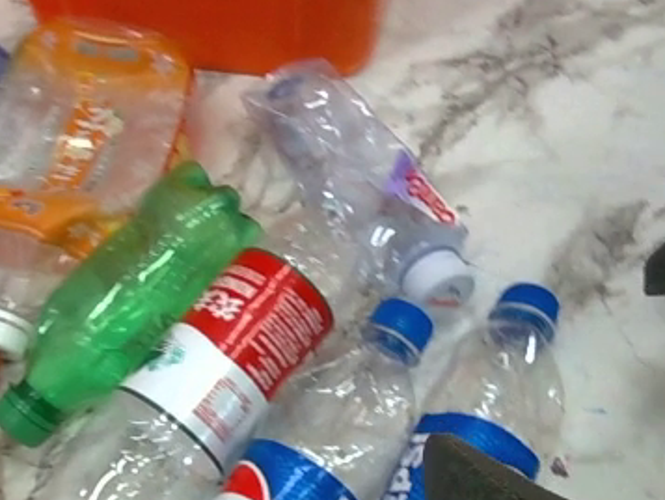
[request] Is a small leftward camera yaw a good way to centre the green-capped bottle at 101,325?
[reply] yes
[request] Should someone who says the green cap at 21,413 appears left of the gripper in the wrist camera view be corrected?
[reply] no
